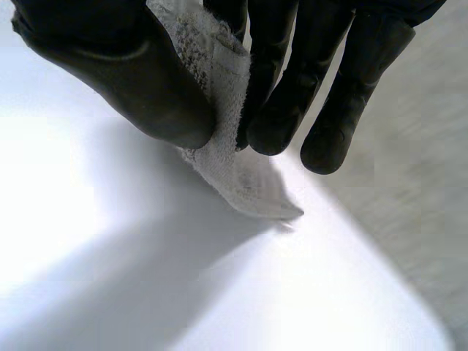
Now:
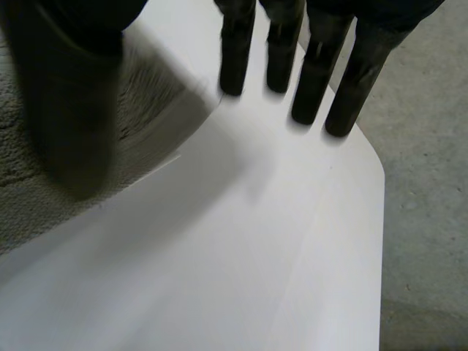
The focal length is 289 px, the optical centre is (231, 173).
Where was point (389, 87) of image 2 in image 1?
[428, 257]
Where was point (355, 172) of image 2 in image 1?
out of view
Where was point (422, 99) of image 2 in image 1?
[466, 271]
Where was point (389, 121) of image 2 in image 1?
[436, 289]
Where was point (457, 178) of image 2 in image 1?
out of view
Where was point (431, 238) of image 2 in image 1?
out of view
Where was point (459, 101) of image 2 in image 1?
out of view
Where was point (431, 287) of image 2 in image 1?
out of view
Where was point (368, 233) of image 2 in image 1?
out of view
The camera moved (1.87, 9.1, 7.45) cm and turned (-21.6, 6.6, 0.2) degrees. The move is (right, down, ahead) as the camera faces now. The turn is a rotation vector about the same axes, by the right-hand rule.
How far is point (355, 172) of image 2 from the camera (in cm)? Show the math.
Match in image 1: out of view, so can't triangulate
Estimated depth ≈ 43.4 cm
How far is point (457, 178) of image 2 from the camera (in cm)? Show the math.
Match in image 1: out of view, so can't triangulate
Estimated depth ≈ 50.6 cm
